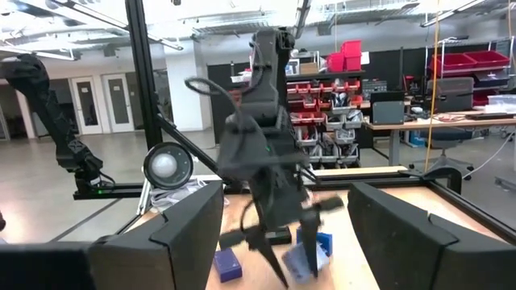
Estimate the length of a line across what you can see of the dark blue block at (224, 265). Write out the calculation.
Physical size ~ 3.5 cm
Edge pixels: (216, 268), (238, 261)
Size in the image = sqrt((238 - 216)**2 + (268 - 261)**2) = 23 px
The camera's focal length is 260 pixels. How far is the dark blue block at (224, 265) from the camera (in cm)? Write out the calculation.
Distance = focal length * physical size / size in the image = 260 * 3.5 / 23 = 39.6 cm
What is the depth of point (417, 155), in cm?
341.0
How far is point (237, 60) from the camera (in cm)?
514.7
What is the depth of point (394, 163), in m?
2.503
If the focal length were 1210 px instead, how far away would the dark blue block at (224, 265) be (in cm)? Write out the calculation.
Distance = focal length * physical size / size in the image = 1210 * 3.5 / 23 = 184.1 cm
